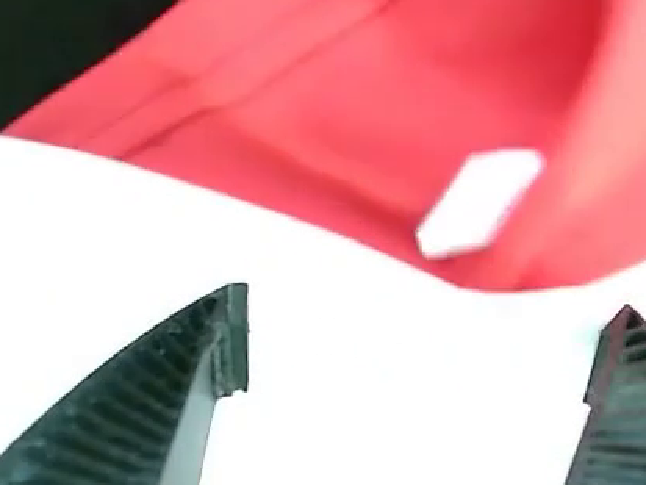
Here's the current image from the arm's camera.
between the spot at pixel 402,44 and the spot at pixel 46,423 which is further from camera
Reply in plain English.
The spot at pixel 402,44, it's more distant.
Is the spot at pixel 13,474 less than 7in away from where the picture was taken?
yes
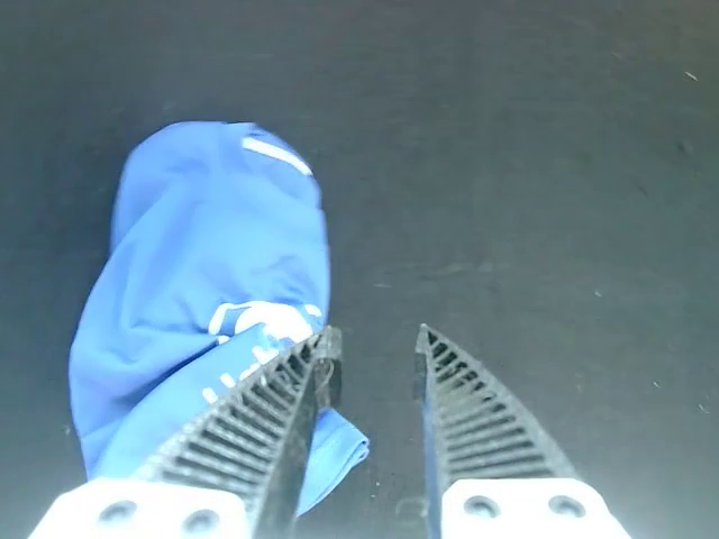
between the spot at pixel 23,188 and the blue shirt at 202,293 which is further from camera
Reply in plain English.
The spot at pixel 23,188, it's more distant.
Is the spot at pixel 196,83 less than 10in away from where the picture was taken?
no
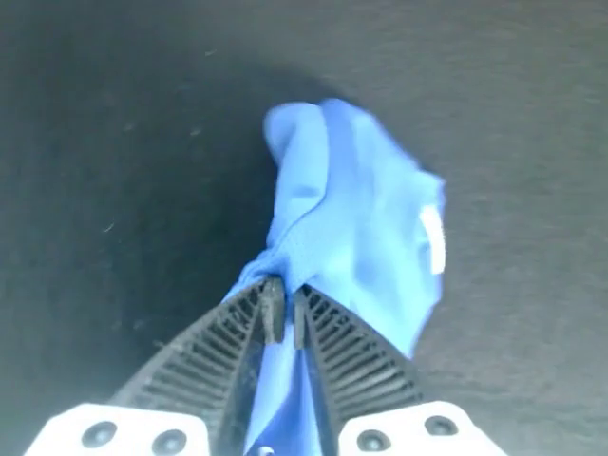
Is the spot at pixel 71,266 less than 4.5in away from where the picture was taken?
no
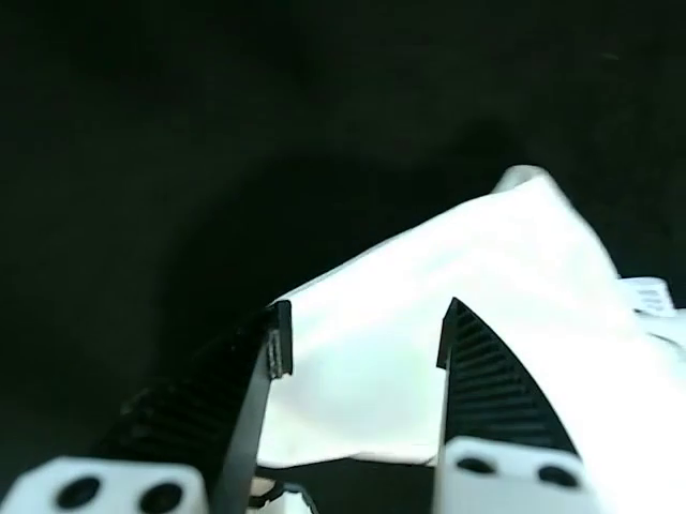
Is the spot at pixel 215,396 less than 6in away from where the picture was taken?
yes
